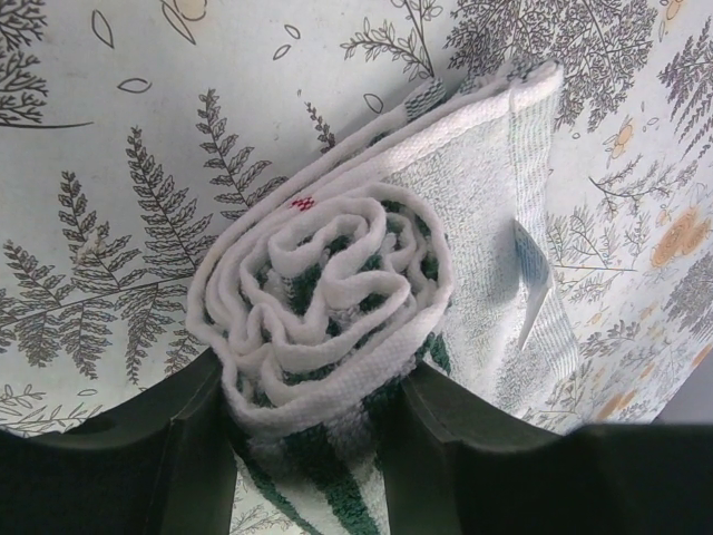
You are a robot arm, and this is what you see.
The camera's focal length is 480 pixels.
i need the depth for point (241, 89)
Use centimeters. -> Depth: 11.6 cm.
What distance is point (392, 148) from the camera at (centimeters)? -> Its depth is about 13.3 cm.
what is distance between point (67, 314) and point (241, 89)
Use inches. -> I get 2.9 in.
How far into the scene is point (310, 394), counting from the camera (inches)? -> Roughly 3.9 in from the viewpoint.
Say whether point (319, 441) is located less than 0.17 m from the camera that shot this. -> yes
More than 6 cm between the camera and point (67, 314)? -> yes
